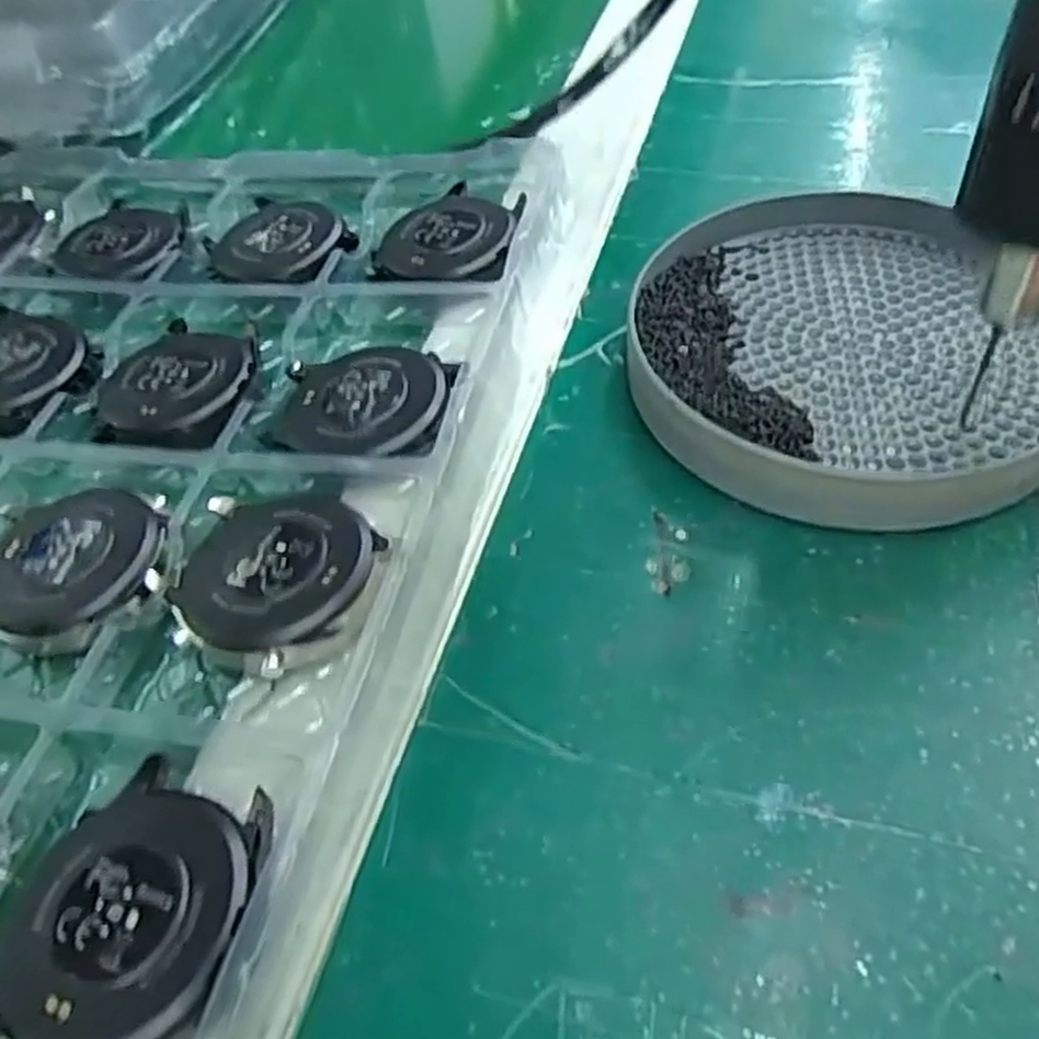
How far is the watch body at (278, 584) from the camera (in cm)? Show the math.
Opposite edges: (169, 590), (377, 590)
Actual span ≈ 4.7 cm
Span in the image = 377 - 169 = 208 px
Focal length ≈ 870 px
Depth = focal length · actual span / span in the image = 870 · 4.7 / 208 = 19.7 cm
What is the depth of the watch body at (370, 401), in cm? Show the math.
Opposite edges: (283, 401), (447, 401)
Actual span ≈ 4.3 cm
Span in the image = 447 - 283 = 164 px
Depth = focal length · actual span / span in the image = 870 · 4.3 / 164 = 22.8 cm
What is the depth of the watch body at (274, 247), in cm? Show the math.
Opposite edges: (210, 246), (357, 245)
Actual span ≈ 4.9 cm
Span in the image = √((357 - 210)² + (246 - 245)²) = 147 px
Depth = focal length · actual span / span in the image = 870 · 4.9 / 147 = 29.0 cm
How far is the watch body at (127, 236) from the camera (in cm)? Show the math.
Opposite edges: (53, 265), (184, 210)
Actual span ≈ 5.0 cm
Span in the image = √((184 - 53)² + (265 - 210)²) = 142 px
Depth = focal length · actual span / span in the image = 870 · 5.0 / 142 = 30.6 cm
